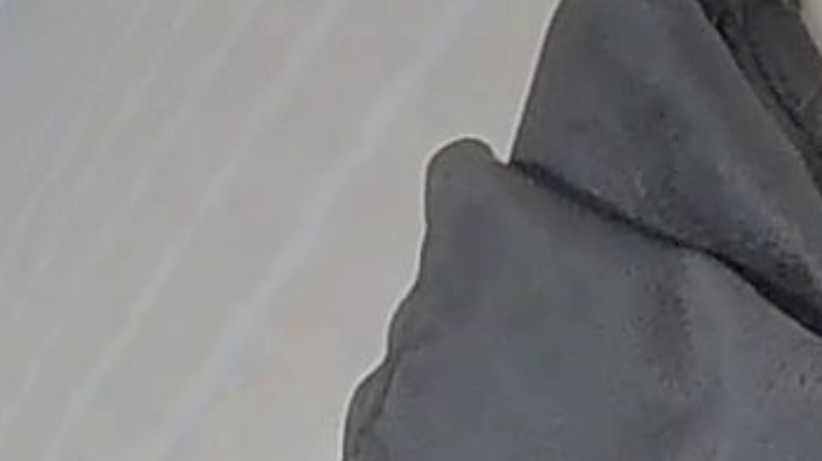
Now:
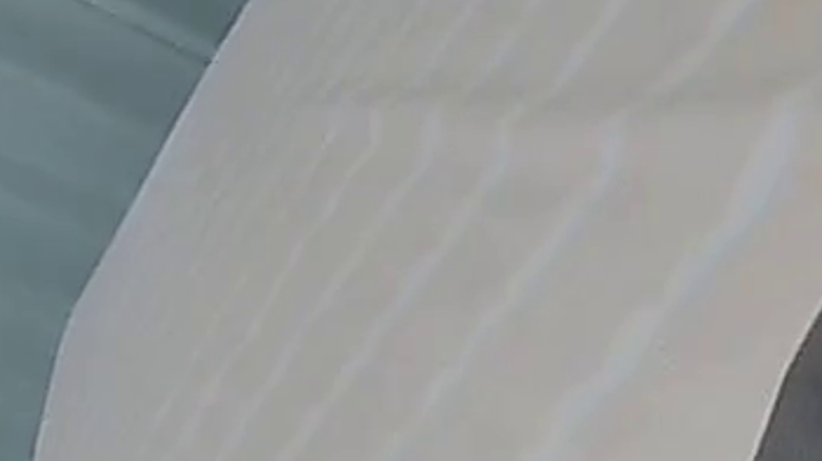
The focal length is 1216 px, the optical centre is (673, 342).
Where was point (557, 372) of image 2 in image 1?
[322, 149]
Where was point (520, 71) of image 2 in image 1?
out of view
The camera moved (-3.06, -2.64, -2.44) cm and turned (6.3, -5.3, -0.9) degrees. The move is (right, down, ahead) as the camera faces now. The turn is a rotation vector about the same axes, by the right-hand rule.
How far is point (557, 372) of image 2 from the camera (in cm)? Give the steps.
Same point in image 1: (322, 149)
Lens distortion: too large to triangulate
Depth by eye ≈ 35.7 cm
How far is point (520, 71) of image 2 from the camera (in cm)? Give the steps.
Same point in image 1: out of view, so can't triangulate
Depth by eye ≈ 48.3 cm
